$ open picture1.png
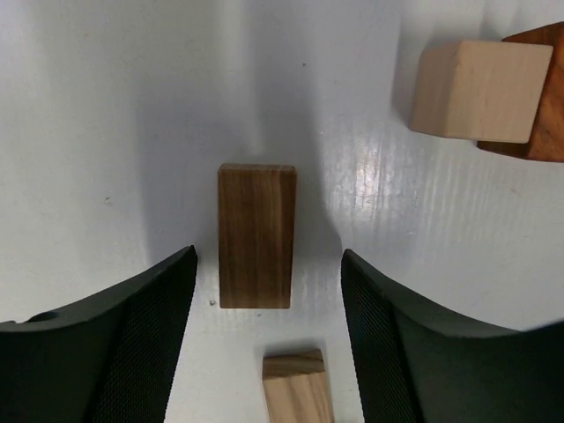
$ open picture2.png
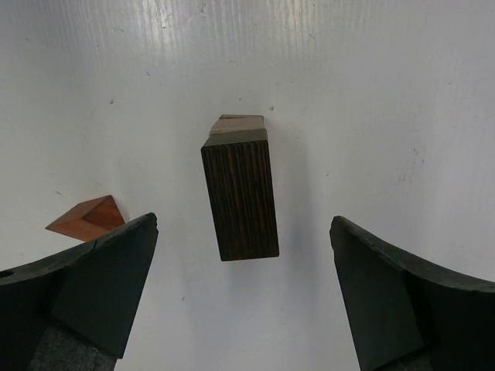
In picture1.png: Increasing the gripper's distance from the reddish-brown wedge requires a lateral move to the left.
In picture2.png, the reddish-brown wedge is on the left.
